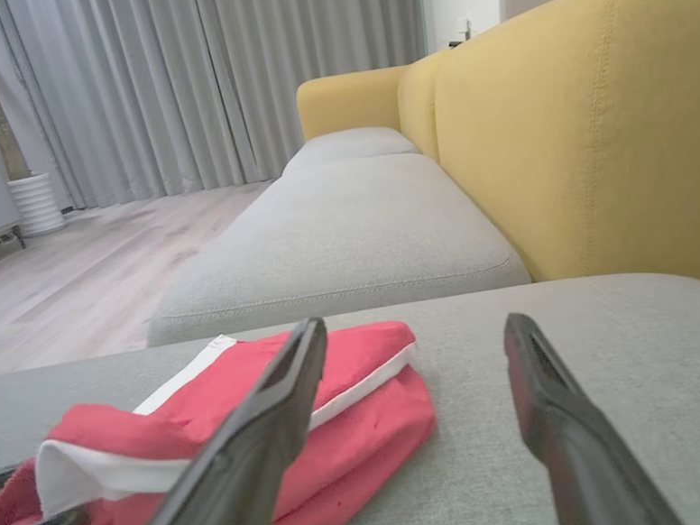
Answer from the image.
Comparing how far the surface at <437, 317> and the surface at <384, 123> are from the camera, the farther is the surface at <384, 123>.
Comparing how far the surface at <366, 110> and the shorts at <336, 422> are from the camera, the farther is the surface at <366, 110>.
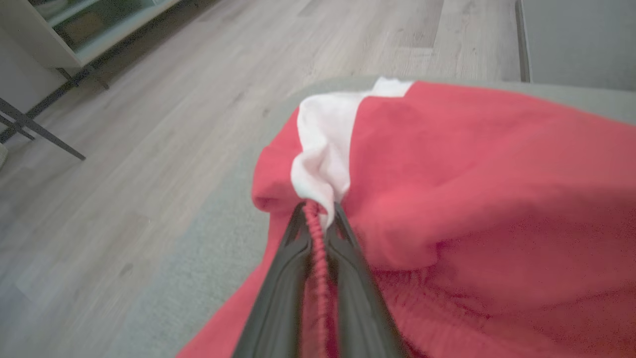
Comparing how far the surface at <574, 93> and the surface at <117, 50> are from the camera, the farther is the surface at <117, 50>.
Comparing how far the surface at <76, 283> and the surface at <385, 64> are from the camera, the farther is the surface at <385, 64>.
